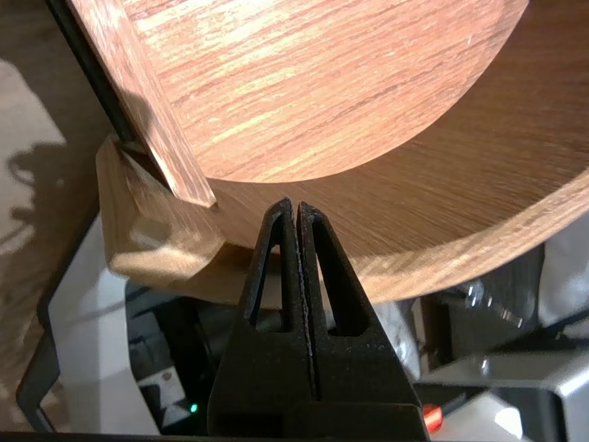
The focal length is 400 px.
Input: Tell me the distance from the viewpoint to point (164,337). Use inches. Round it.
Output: ~21 in
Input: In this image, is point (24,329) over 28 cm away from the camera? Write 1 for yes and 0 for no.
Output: 1
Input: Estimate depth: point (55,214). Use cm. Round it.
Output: ~61 cm
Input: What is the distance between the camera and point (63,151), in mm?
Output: ~579 mm
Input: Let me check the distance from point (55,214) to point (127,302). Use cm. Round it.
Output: ~25 cm
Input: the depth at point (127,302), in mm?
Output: ~476 mm
